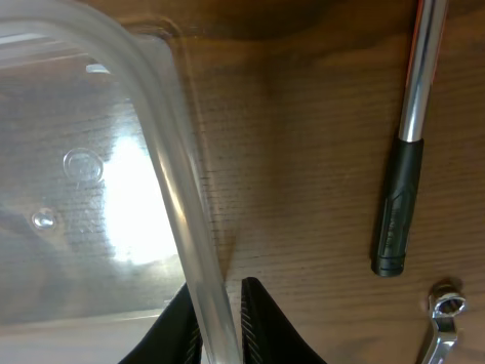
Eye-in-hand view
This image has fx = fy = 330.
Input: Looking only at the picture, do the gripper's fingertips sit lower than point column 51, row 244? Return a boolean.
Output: true
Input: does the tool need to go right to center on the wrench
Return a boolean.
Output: true
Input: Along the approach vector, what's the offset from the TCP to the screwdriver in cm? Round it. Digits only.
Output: 7
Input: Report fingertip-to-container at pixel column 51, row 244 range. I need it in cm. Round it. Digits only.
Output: 13
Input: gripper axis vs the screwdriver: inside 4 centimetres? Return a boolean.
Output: false
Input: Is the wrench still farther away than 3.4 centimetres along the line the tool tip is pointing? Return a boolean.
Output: true
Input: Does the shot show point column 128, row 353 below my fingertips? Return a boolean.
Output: true
